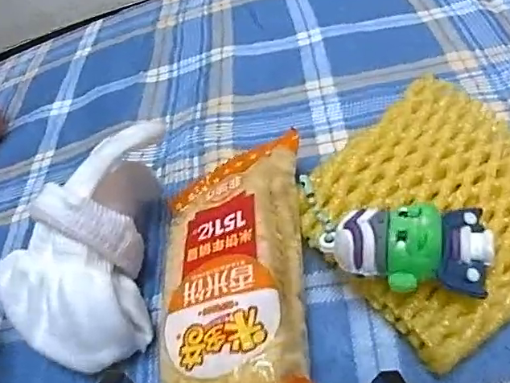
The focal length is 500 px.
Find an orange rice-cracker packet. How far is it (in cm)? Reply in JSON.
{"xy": [235, 344], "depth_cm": 12.7}
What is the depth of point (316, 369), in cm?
14.0
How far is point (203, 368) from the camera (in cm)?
12.7
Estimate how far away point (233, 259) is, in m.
0.139
